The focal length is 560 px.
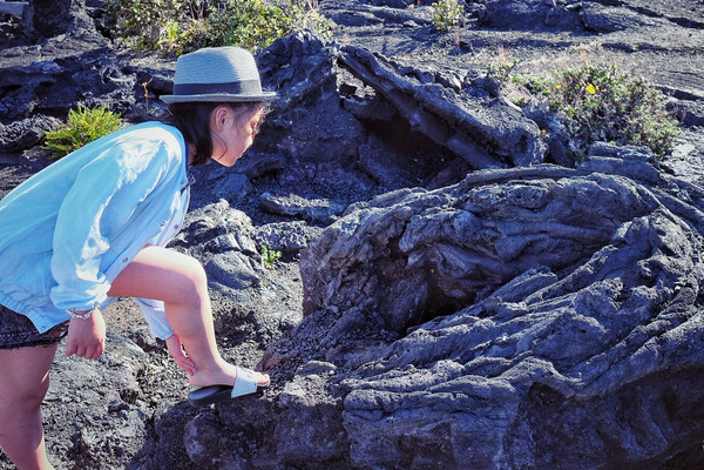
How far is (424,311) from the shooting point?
8.57 feet

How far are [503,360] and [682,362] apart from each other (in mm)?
542

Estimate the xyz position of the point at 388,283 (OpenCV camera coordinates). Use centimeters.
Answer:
(18, 23, 268)

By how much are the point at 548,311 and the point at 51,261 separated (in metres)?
1.56

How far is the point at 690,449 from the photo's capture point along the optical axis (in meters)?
1.96

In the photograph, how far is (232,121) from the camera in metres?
1.81

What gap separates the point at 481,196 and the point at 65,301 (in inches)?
67.3

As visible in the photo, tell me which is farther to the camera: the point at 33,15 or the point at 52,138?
the point at 33,15

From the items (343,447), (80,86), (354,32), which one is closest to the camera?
(343,447)

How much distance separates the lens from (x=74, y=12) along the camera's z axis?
12.1 meters

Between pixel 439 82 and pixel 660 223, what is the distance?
11.7 feet

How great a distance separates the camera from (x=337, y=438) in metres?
1.90

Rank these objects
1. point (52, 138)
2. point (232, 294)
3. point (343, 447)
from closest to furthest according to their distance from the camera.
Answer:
point (343, 447), point (232, 294), point (52, 138)

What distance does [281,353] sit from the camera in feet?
8.49

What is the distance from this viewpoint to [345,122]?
5.68 meters

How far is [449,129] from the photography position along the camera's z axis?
526 centimetres

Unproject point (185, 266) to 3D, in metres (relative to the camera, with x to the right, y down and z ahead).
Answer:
(-0.53, 0.10, 1.81)

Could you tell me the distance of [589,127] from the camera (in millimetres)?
5419

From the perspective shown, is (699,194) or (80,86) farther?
(80,86)

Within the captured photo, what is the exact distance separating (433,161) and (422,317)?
322 centimetres

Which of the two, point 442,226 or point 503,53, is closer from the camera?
point 442,226

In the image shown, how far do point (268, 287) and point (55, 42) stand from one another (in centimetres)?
1036

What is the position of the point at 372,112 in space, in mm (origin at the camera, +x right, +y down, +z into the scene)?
(213, -1265, 5768)
